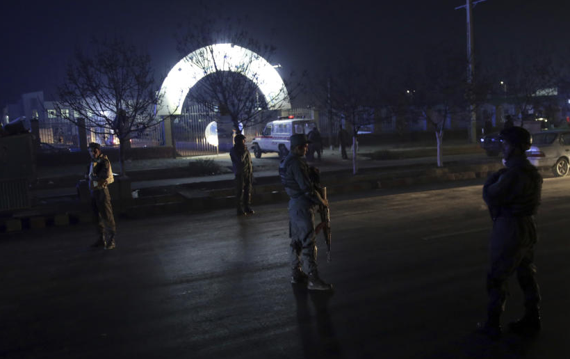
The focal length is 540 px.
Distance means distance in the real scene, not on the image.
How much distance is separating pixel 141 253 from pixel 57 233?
3360mm

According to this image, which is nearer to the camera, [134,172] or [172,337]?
[172,337]

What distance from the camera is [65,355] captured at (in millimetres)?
4919

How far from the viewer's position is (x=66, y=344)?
5.18 metres

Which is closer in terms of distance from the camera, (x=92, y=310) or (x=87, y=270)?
(x=92, y=310)

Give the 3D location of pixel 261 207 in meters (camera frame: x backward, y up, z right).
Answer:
(-13.65, -0.71, -0.58)

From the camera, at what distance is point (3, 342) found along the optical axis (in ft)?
17.4

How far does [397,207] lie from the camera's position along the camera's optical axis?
40.8ft

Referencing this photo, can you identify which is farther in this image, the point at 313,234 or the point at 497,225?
the point at 313,234

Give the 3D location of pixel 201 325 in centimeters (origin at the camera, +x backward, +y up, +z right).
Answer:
(-550, -147, -84)

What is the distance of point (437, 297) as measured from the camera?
594 centimetres

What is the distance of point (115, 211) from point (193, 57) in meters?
9.94

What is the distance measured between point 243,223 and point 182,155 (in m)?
19.3

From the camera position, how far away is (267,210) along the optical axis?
1310 centimetres

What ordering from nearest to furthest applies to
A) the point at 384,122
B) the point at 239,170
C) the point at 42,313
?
the point at 42,313 < the point at 239,170 < the point at 384,122

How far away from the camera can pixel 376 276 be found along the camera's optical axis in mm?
6883

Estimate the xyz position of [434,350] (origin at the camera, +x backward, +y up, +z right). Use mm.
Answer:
(-4577, -1455, 1278)

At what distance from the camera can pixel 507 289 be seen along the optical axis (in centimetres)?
461

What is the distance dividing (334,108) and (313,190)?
1881 centimetres

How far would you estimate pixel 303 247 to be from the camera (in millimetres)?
6268

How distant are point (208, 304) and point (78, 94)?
48.7 feet

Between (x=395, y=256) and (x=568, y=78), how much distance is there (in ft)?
91.3

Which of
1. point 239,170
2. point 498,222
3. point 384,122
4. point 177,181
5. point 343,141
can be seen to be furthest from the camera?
point 384,122
